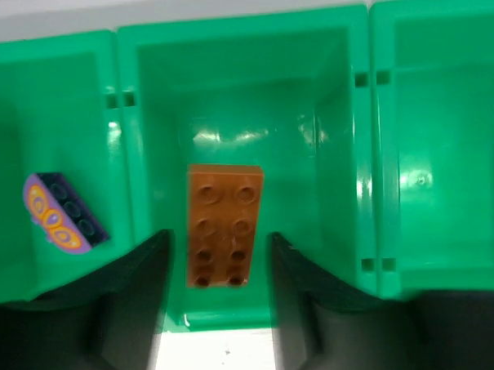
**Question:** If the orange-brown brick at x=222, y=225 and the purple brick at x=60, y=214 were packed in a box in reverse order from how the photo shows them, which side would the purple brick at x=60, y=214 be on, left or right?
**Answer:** Right

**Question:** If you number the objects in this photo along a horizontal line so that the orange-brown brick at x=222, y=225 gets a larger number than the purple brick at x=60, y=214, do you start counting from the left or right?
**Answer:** Left

